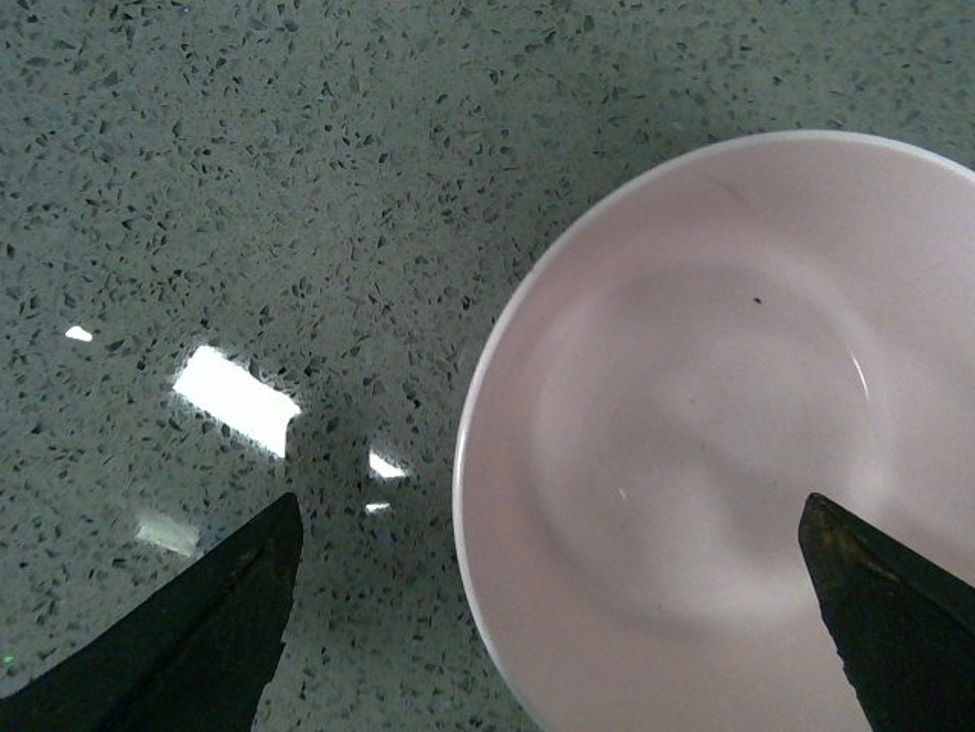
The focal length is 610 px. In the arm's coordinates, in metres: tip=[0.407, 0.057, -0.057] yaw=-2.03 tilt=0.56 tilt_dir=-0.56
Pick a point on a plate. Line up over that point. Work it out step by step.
Plate: pixel (742, 339)
Where the gripper would land: (514, 482)
Error right in the picture ≈ 0.052 m
Error up in the picture ≈ 0.032 m
Picture right, in the arm's axes = (cos(yaw), sin(yaw)) = (cos(-2.03), sin(-2.03)) = (-0.443, -0.896)
Picture up, in the arm's axes = (-sin(yaw), cos(yaw)) = (0.896, -0.443)
Move = error right × picture right + error up × picture up = 0.052 × (-0.443, -0.896) + 0.032 × (0.896, -0.443) = (0.006, -0.061) m
Goal = tip + move = (0.407, 0.057) + (0.006, -0.061) = (0.413, -0.004) m
Length of the move = √(0.006² + (-0.061)²) = 0.061 m
Lined up before the move (within 0.02 m)? 0.061 ≥ 0.02, so no
